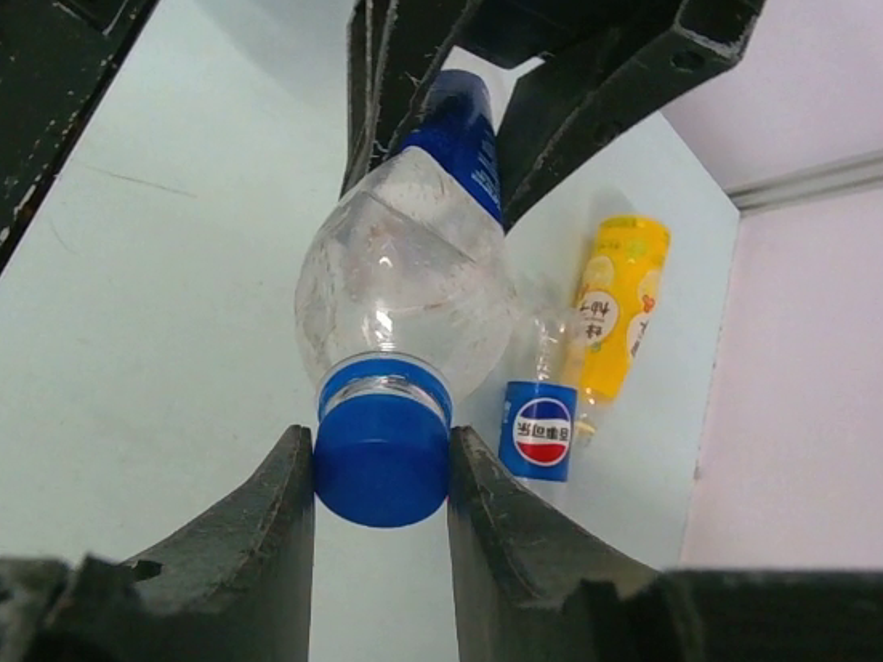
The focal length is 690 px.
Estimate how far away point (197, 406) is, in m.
0.421
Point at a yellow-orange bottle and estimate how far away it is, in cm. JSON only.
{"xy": [622, 271], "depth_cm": 61.2}
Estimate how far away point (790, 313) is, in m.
0.799
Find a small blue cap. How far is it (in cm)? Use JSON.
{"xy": [382, 448], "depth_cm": 13.1}
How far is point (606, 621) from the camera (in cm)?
4.4
